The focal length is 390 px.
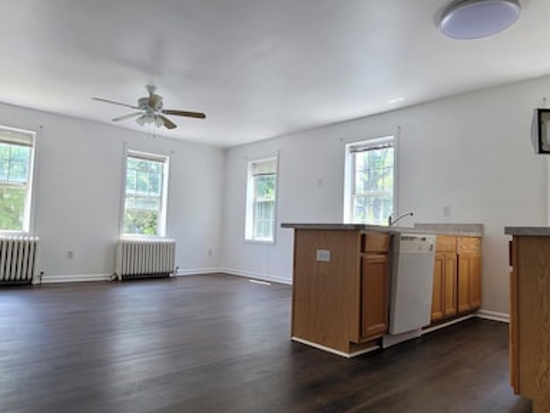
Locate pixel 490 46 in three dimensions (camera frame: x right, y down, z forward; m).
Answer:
(1.92, -1.42, 3.51)

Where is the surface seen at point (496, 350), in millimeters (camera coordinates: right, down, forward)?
(1674, 1090, 2990)

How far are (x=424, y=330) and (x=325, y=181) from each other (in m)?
3.12

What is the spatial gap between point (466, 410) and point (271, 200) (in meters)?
5.47

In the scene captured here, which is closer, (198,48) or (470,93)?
(198,48)

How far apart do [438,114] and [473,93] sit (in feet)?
1.44

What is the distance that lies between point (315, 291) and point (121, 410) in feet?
5.25

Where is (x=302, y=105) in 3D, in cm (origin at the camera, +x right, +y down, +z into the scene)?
(37, -136, 531)

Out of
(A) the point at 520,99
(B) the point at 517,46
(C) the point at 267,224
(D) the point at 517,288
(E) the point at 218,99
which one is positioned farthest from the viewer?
(C) the point at 267,224

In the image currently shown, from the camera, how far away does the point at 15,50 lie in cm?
382

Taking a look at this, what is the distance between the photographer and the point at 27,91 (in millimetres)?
4983

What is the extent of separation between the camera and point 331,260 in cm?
290

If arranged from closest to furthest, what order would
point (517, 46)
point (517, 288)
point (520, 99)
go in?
point (517, 288) < point (517, 46) < point (520, 99)

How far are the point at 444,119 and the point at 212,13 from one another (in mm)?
3152

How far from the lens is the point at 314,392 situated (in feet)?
6.91

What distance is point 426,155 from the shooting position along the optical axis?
5000mm

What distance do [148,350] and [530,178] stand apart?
4.00m

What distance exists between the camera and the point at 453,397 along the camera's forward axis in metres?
2.11

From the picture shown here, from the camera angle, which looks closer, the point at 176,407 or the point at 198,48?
the point at 176,407

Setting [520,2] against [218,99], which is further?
[218,99]

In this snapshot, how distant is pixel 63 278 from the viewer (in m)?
6.03

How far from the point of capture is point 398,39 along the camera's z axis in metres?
3.41

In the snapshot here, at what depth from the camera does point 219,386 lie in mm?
2129
